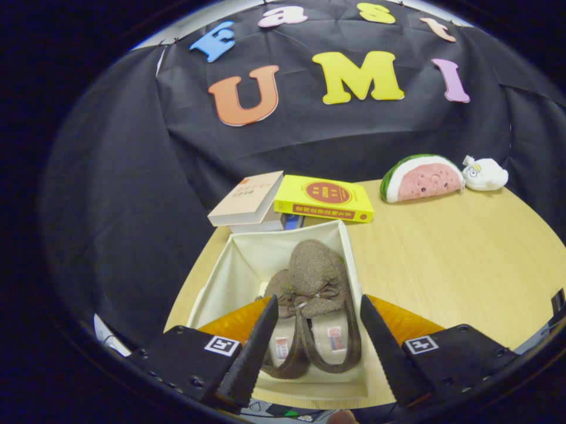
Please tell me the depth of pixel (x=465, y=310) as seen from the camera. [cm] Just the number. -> 17.0
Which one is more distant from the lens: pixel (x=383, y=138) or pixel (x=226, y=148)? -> pixel (x=226, y=148)
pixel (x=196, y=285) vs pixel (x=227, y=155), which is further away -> pixel (x=227, y=155)
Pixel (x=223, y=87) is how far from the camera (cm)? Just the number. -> 65.0
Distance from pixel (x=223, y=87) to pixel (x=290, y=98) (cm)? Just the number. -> 33.3
